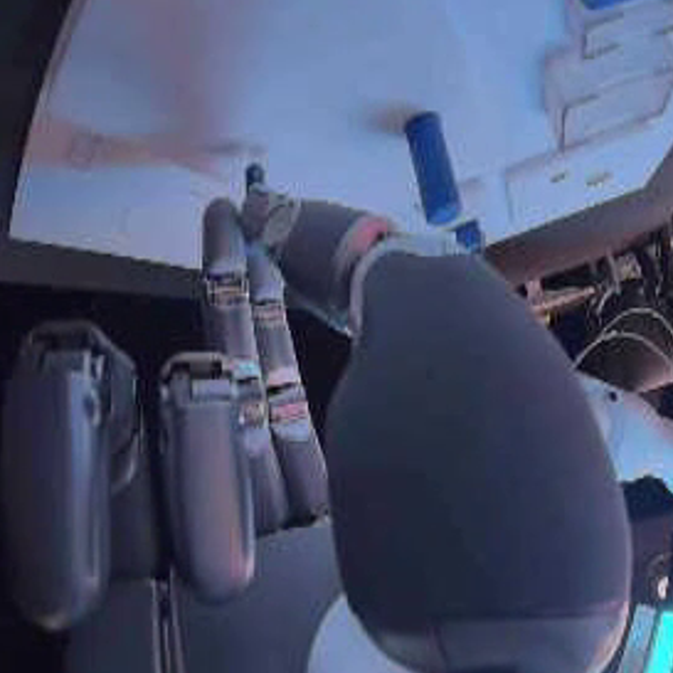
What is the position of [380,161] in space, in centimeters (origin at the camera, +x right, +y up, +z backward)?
(2.4, 7.7, -17.1)

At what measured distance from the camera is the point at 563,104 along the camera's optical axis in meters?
0.117

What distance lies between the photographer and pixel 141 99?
9.9 cm

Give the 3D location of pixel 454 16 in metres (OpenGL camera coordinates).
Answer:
(0.043, 0.092, -0.093)

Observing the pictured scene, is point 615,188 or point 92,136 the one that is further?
point 615,188

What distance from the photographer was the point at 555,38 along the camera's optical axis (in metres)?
0.100

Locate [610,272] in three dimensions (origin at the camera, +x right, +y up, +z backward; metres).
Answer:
(1.105, 0.202, -1.057)

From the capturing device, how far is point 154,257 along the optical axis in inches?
8.55

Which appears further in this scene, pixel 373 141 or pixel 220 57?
pixel 373 141

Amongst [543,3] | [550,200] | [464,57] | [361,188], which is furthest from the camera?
[550,200]

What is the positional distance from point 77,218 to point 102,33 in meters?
0.110

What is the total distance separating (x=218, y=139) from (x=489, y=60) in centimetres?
12.1

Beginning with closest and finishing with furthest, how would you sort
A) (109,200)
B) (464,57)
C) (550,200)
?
(464,57), (109,200), (550,200)

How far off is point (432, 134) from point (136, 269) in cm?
23.8

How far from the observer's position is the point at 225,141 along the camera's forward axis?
13.3cm

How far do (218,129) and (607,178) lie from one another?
12.22 inches

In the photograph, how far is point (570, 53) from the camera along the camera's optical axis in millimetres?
102

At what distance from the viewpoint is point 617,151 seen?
182 mm

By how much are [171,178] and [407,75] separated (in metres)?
0.118

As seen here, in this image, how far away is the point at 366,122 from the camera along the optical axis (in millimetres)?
140

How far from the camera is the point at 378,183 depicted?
0.633 feet

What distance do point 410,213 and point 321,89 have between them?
134 millimetres

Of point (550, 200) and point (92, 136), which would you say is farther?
point (550, 200)
